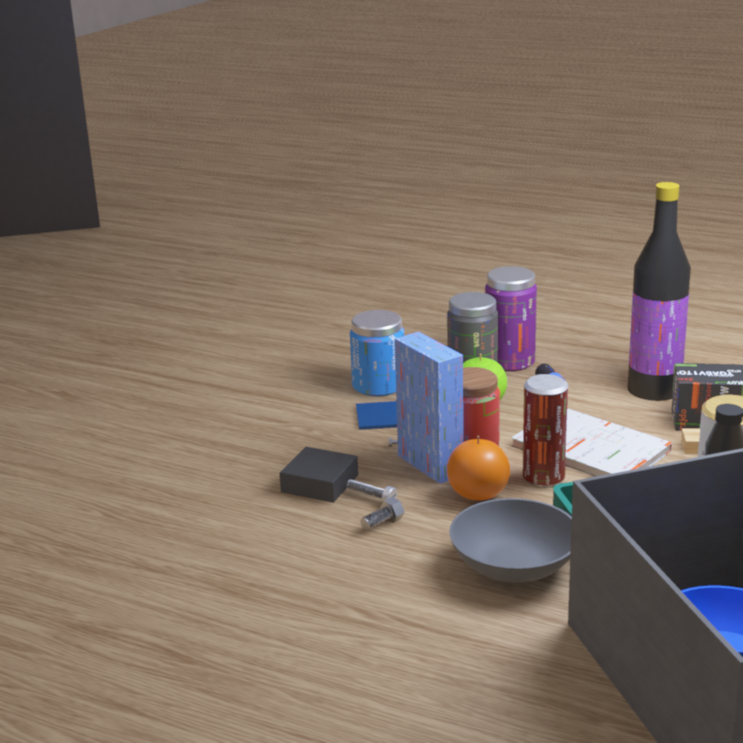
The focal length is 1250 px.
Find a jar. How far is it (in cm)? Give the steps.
Position in the image: (374, 351)
Opposite edges: (377, 310), (377, 396)
Span in pixels = 396 - 310 = 86 px
Physical span ≈ 12.4 cm
Depth = focal length · physical span / span in pixels = 1250 · 12.4 / 86 = 180.2 cm
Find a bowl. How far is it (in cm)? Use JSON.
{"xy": [513, 539], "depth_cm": 143.8}
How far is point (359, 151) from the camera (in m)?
3.044
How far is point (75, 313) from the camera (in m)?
2.142
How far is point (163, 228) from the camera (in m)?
2.553
